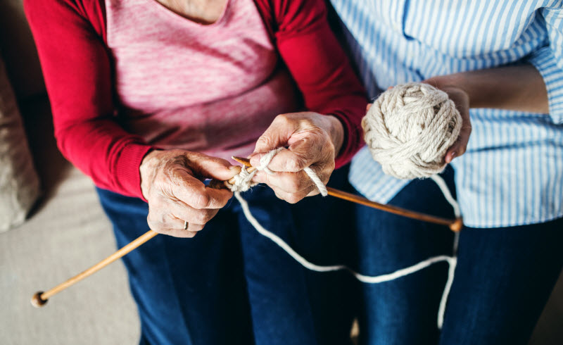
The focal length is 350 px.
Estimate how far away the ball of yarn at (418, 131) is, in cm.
54.7
